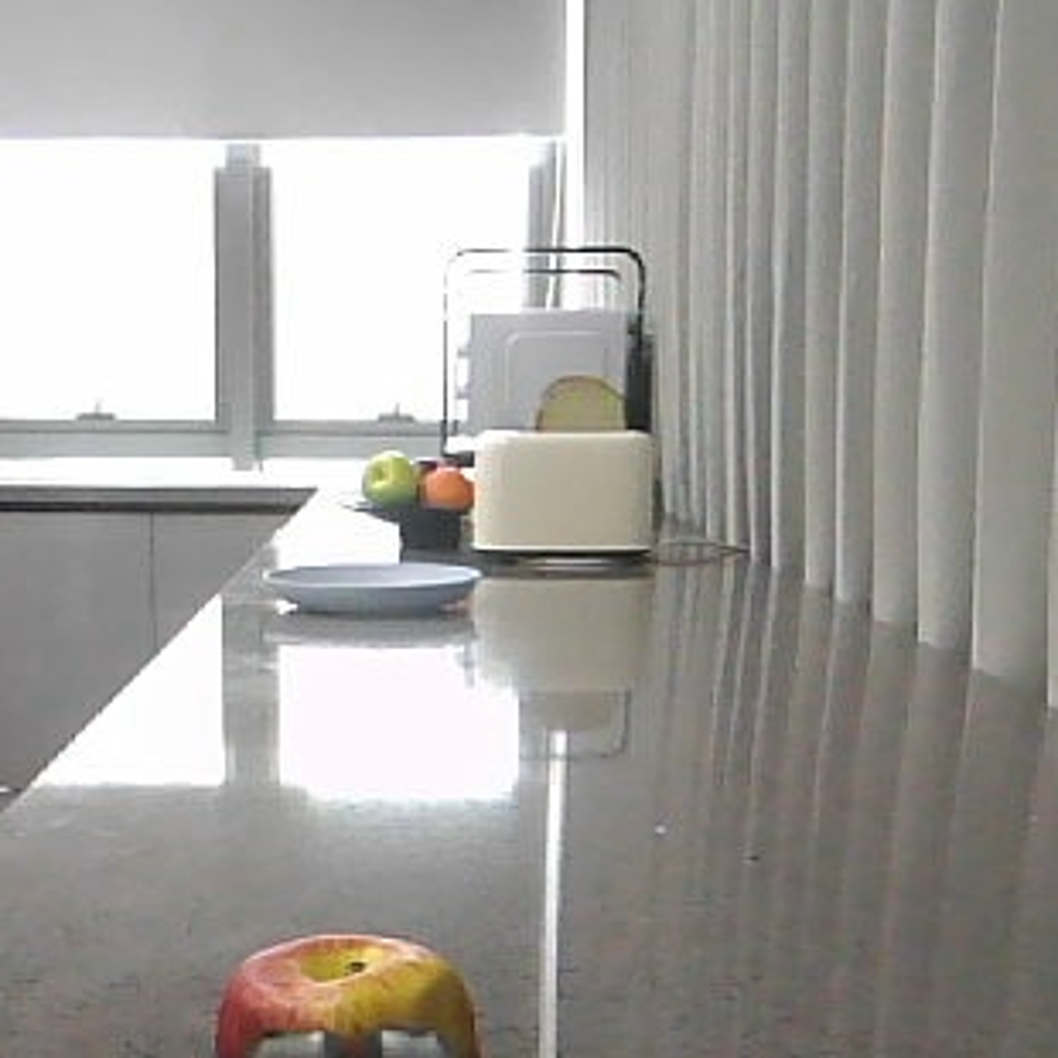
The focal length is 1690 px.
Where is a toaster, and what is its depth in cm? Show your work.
Pixel: (561, 486)
Edge pixels: (476, 493), (653, 493)
Size in pixels = 653 - 476 = 177 px
Actual size ≈ 22.8 cm
Depth = focal length · actual size / size in pixels = 1690 · 22.8 / 177 = 217.7 cm
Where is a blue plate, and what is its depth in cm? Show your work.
Pixel: (373, 588)
Edge pixels: (278, 592), (472, 592)
Size in pixels = 472 - 278 = 194 px
Actual size ≈ 19.9 cm
Depth = focal length · actual size / size in pixels = 1690 · 19.9 / 194 = 173.4 cm
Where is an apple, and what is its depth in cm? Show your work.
Pixel: (346, 984)
Edge pixels: (218, 1019), (473, 1008)
Size in pixels = √((473 - 218)² + (1019 - 1008)²) = 255 px
Actual size ≈ 6.8 cm
Depth = focal length · actual size / size in pixels = 1690 · 6.8 / 255 = 45.1 cm
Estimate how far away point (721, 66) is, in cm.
247.0
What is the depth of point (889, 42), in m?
1.592
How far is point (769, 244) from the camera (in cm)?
216.3
